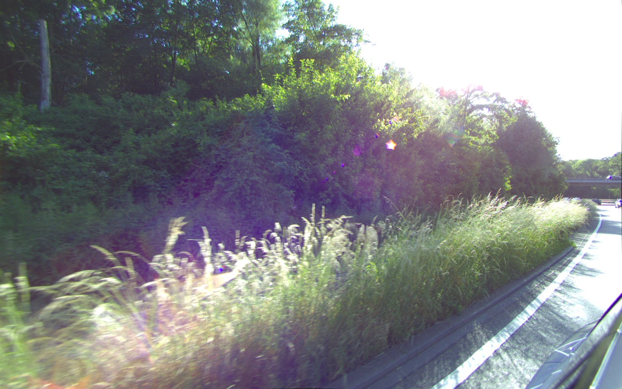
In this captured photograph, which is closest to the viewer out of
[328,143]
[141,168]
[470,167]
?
[141,168]

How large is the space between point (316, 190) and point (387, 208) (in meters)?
2.74

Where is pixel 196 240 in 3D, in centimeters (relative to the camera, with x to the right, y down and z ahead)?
(-196, 84, 568)

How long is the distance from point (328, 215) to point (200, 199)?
3.17 metres

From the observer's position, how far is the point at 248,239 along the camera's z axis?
6.28 meters

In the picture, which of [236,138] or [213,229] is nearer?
[213,229]

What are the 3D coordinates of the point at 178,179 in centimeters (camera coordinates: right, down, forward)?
(-358, -31, 892)

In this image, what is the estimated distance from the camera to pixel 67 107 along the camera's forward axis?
484 inches

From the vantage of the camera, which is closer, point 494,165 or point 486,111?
point 494,165

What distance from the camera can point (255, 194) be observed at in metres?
7.12

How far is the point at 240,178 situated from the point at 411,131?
891 centimetres

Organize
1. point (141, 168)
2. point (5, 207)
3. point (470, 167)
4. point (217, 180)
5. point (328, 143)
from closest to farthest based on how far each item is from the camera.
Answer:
point (5, 207) < point (217, 180) < point (141, 168) < point (328, 143) < point (470, 167)

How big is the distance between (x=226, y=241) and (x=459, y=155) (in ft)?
48.7

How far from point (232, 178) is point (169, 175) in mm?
1918

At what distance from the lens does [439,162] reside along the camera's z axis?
1303 centimetres

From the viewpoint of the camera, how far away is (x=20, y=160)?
21.3 ft

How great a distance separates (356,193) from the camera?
1002 centimetres

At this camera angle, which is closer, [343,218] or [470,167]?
[343,218]

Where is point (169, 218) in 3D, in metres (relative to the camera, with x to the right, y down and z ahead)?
(-2.51, 0.50, 5.90)

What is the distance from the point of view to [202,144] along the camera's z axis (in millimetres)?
7861

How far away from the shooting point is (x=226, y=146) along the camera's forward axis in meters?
8.17

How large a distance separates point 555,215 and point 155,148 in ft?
34.8

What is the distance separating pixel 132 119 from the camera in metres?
11.3
